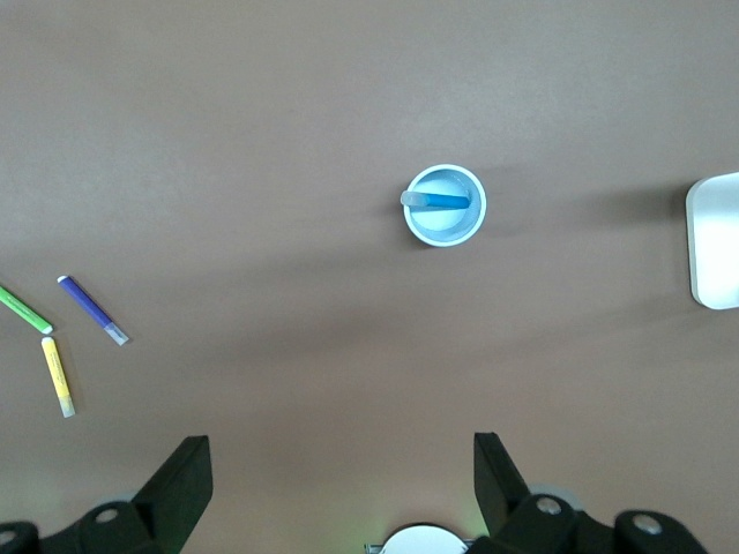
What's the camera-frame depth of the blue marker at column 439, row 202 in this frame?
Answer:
0.521 m
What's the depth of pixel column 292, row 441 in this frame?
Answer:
0.685 m
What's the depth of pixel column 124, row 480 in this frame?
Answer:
0.733 m
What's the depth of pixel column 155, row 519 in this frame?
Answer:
0.113 m
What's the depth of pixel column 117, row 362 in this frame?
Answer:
0.685 m
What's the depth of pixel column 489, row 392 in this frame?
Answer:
0.637 m
